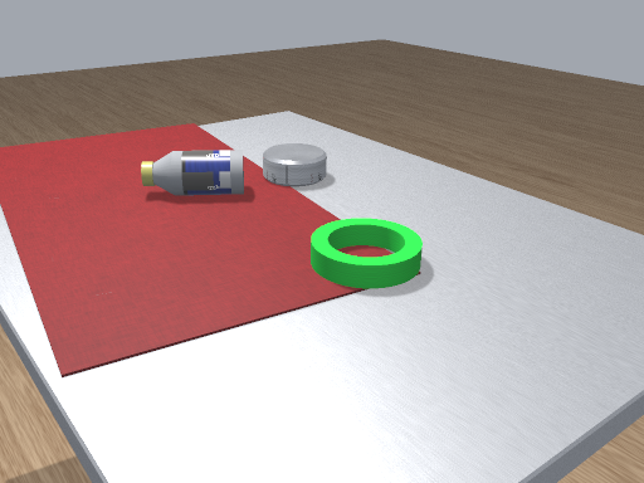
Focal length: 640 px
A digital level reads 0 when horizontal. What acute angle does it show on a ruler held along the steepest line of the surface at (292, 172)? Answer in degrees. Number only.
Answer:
90
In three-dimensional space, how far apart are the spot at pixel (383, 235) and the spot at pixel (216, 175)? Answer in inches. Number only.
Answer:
9.0
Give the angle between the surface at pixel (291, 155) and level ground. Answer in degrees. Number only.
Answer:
1
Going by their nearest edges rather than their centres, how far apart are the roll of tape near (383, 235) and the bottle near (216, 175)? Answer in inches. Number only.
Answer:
6.2
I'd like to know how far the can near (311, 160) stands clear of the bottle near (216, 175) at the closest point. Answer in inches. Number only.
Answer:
1.2
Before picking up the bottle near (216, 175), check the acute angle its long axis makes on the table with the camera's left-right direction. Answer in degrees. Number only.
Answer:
6
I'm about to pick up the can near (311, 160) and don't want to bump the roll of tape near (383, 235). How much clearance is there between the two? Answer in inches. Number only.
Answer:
6.5
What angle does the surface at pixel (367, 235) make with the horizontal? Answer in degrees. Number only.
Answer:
90
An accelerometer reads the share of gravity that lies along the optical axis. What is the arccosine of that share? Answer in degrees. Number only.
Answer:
65
